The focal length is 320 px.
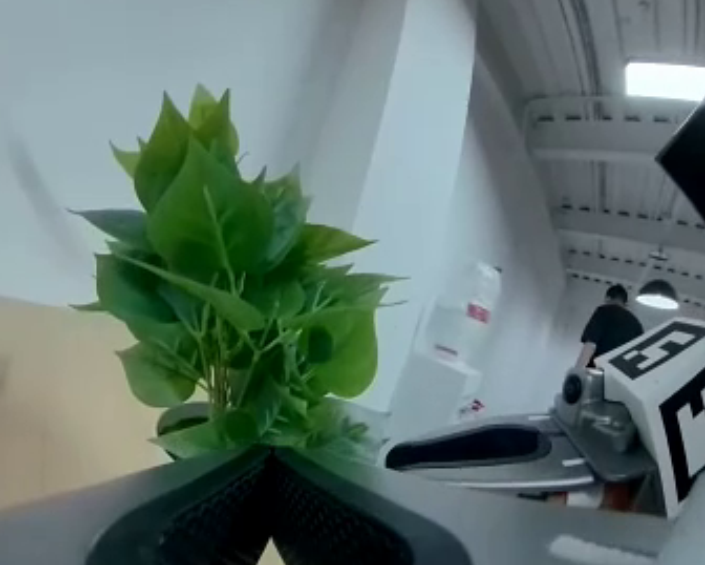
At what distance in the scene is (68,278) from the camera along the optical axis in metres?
0.53

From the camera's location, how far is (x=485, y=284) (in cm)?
140.3

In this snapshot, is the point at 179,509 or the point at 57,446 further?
the point at 57,446

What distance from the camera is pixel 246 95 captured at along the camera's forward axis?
797 mm

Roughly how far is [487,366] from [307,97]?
8.676 feet

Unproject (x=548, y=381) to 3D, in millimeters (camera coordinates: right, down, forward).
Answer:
(2970, 1394, 4501)

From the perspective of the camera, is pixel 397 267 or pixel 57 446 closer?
pixel 57 446

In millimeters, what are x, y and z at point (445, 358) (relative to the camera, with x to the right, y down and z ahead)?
(400, 312, 1347)

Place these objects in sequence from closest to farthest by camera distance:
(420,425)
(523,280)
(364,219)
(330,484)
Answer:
(330,484) < (364,219) < (420,425) < (523,280)

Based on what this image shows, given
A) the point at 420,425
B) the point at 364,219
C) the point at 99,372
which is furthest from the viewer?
the point at 420,425

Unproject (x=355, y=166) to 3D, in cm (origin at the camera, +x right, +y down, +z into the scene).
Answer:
(1.7, -33.4, 91.1)

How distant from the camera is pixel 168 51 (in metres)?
0.61

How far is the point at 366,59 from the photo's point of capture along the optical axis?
0.98 m

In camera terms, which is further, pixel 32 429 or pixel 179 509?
pixel 32 429

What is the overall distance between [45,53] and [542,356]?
552.3 cm

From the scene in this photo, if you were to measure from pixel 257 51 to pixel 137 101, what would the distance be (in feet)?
1.30

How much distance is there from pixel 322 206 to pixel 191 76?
51.5 centimetres

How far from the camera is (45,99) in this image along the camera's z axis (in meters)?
0.42

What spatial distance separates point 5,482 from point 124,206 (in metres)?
0.66

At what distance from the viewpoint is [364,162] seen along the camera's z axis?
2.947 feet

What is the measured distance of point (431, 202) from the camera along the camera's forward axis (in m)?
1.14

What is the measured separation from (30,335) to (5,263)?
0.25m

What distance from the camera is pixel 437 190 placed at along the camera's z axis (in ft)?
3.80
